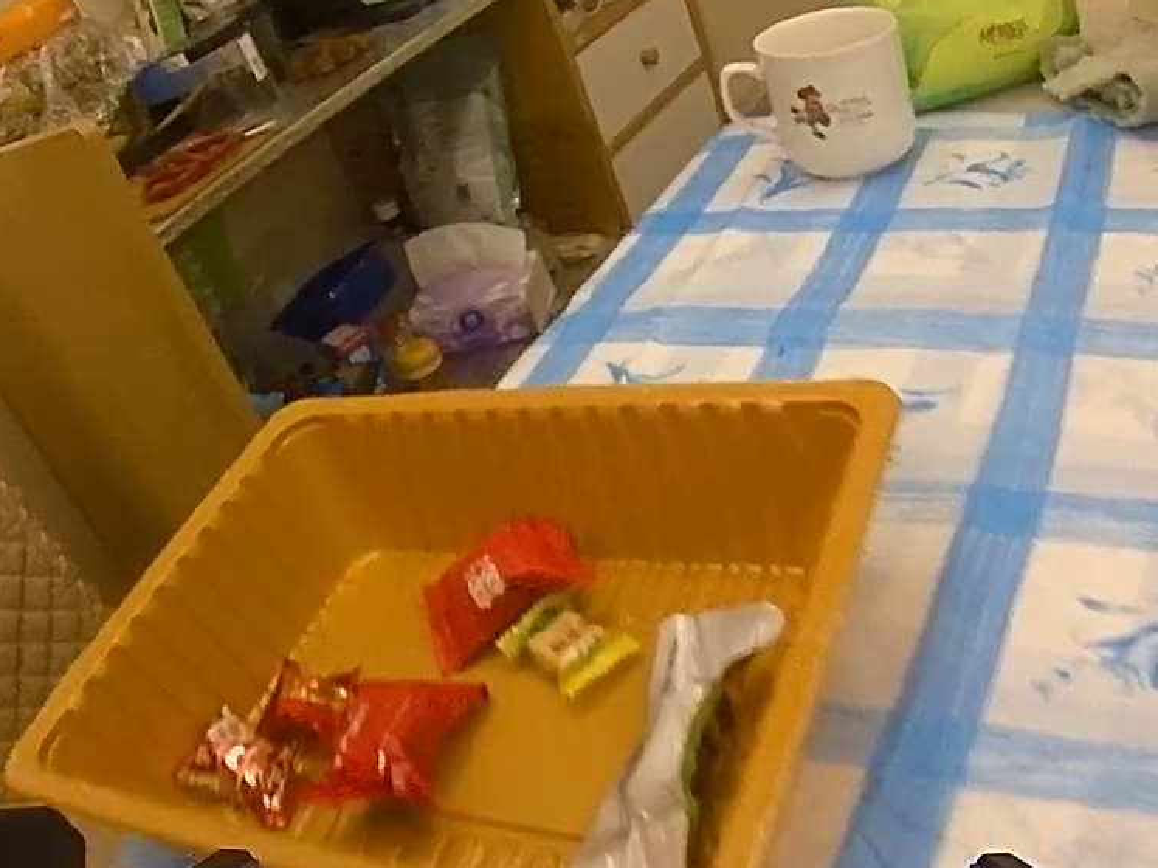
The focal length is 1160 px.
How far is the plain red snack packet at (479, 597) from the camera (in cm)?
45.6
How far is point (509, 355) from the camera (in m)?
1.207
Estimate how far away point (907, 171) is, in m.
0.626
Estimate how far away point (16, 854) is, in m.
0.181
